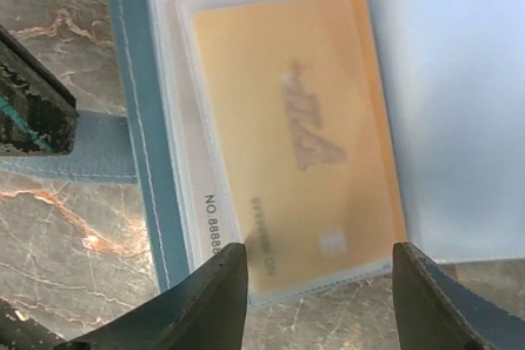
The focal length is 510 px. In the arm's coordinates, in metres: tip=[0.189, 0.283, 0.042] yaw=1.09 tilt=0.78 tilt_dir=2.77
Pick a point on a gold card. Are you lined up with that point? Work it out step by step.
Gold card: pixel (293, 134)
Spot straight below the gripper: (325, 245)
Error right in the image ≈ -0.009 m
Error up in the image ≈ 0.035 m
Image right, in the arm's axes = (cos(yaw), sin(yaw)) = (cos(1.09), sin(1.09)) = (0.462, 0.887)
Image up, in the arm's axes = (-sin(yaw), cos(yaw)) = (-0.887, 0.462)
Move = error right * image right + error up * image up = -0.009 * (0.462, 0.887) + 0.035 * (-0.887, 0.462) = (-0.035, 0.008) m
New position = tip + move = (0.189, 0.283) + (-0.035, 0.008) = (0.154, 0.291) m
Distance to move = sqrt((-0.035)^2 + 0.008^2) = 0.036 m
Lined up (within 0.02 m)? 0.036 >= 0.02, so no
